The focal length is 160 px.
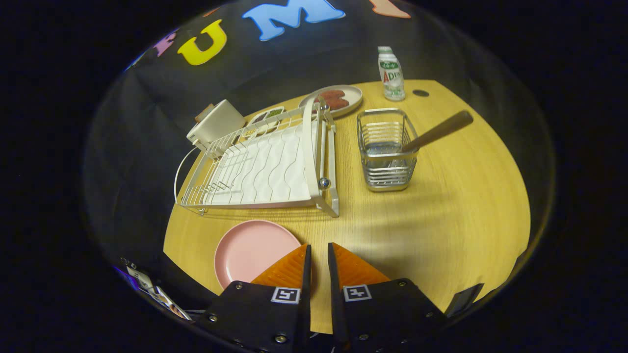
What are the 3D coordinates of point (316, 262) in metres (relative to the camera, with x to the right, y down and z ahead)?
(-0.004, 0.131, 0.205)

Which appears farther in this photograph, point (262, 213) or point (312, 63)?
point (312, 63)

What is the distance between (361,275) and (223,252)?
27.3 centimetres

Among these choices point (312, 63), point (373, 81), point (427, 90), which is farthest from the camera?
point (373, 81)

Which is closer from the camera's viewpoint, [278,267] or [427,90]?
[278,267]

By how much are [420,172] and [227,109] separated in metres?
0.657

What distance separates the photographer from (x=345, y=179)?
0.276 m

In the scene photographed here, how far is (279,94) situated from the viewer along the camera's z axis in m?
0.577

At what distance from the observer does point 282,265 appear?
104 mm

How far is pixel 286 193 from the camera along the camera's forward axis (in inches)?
11.55

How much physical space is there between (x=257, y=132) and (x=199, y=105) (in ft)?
1.744

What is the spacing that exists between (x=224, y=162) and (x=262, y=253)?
373 millimetres

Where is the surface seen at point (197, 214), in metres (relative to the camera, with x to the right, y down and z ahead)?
(-0.365, 0.109, 0.373)

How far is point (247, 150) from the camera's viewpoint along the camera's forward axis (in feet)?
1.434

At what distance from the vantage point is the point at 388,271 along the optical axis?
6.44 inches

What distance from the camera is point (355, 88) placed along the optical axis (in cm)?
40.6

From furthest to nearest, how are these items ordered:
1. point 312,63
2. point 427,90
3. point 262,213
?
1. point 312,63
2. point 427,90
3. point 262,213

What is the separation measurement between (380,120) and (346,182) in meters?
0.204

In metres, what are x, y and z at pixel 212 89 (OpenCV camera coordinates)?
(-0.506, -0.509, 0.503)

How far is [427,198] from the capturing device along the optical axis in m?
0.201

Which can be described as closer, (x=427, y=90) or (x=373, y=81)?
(x=427, y=90)

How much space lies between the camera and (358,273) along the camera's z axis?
0.300 feet

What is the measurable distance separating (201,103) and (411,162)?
3.069 ft
